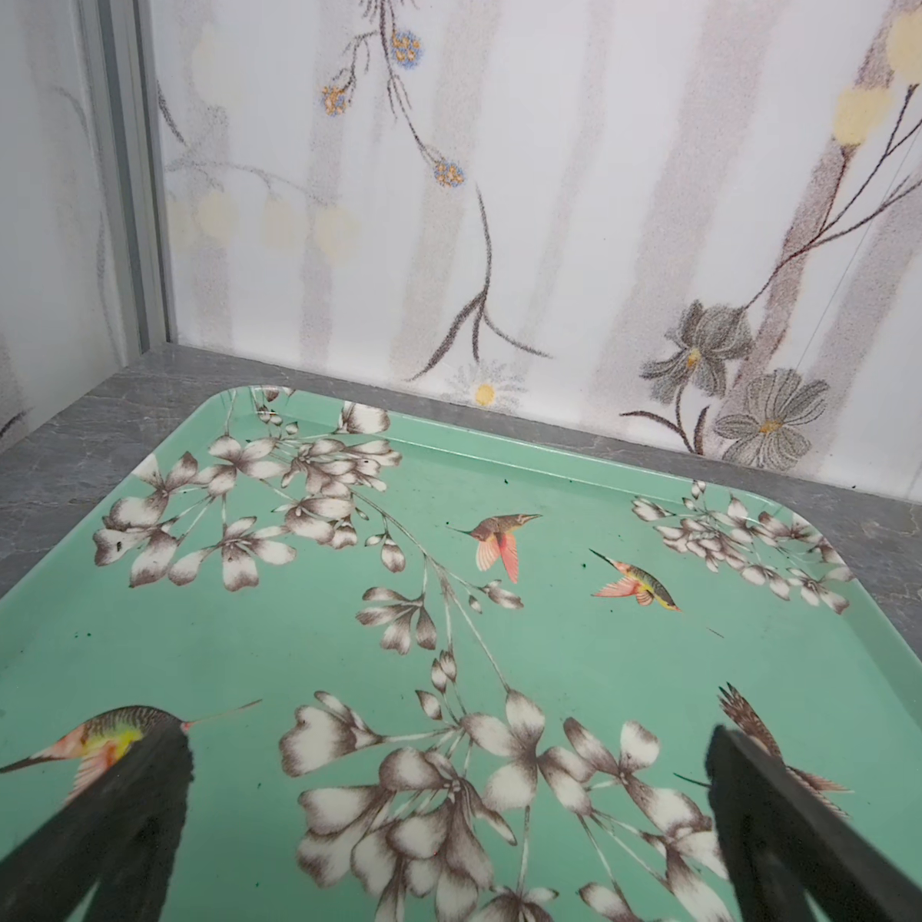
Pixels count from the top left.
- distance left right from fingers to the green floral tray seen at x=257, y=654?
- Left by 83 millimeters
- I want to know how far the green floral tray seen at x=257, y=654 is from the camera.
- 225 millimeters
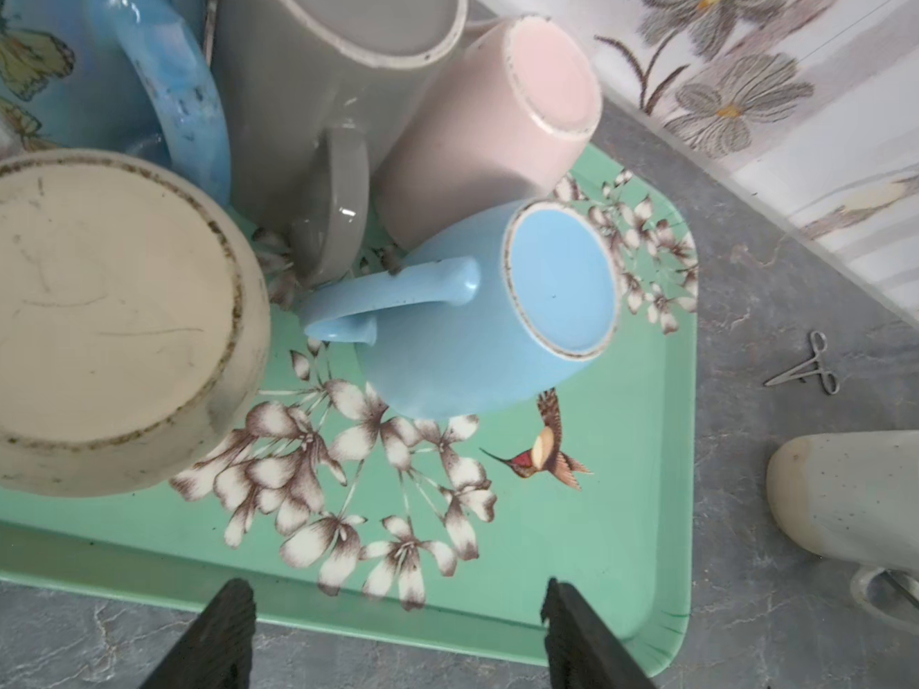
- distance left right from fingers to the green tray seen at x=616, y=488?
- Right by 138 millimeters
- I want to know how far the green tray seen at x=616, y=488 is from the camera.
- 298 millimeters
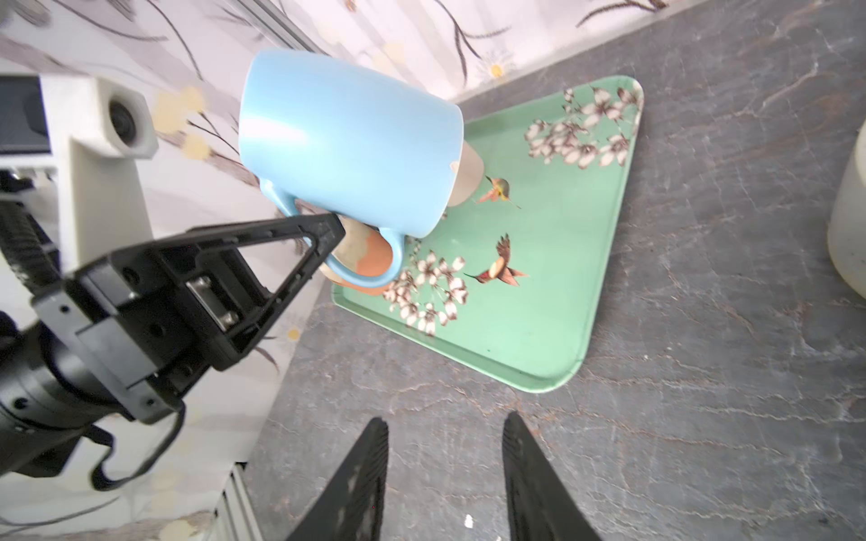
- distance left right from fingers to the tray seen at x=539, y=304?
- Right by 94 millimeters
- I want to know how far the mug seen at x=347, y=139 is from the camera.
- 151 millimeters
